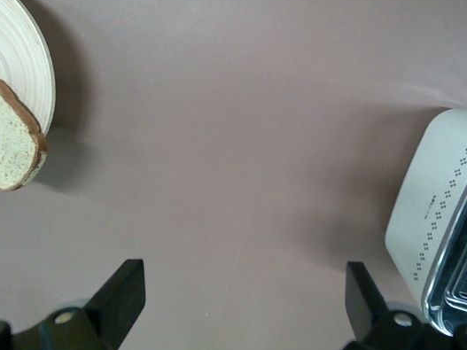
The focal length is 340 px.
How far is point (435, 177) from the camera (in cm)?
42.0
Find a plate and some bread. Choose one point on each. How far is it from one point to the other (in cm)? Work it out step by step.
Plate: pixel (17, 54), depth ≈ 49.9 cm
Bread: pixel (15, 142), depth ≈ 51.2 cm
Offset in the image plane ≈ 13.0 cm
Depth offset = 51.2 - 49.9 = 1.3 cm
Distance = √(offset in the image plane² + depth offset²) = √(13.0² + 1.3²) = 13.1 cm
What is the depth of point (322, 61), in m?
0.50
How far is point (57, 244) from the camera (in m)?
0.58
